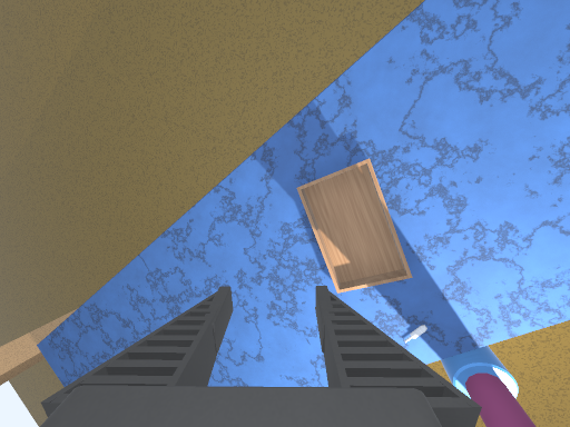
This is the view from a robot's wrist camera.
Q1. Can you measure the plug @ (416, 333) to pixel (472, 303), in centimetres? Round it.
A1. 10

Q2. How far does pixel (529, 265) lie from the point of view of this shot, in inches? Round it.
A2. 13

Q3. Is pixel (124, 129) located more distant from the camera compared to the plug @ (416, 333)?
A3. Yes

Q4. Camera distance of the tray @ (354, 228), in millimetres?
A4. 390

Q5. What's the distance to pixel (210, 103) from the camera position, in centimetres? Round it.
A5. 120

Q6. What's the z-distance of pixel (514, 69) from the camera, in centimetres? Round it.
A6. 29

